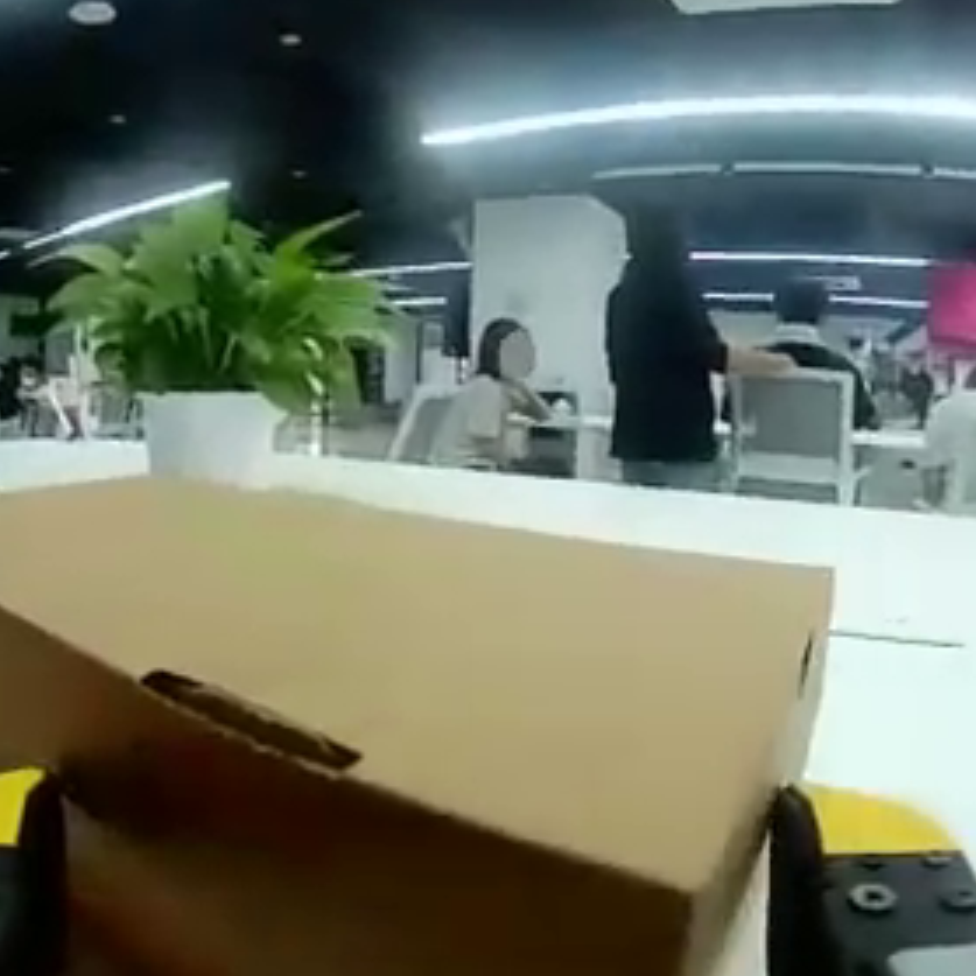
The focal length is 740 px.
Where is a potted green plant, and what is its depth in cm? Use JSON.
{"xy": [218, 327], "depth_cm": 72.2}
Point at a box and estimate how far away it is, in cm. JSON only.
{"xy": [421, 781], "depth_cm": 8.0}
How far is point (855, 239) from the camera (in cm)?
419.7
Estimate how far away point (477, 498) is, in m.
0.921
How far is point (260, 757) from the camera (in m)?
0.090
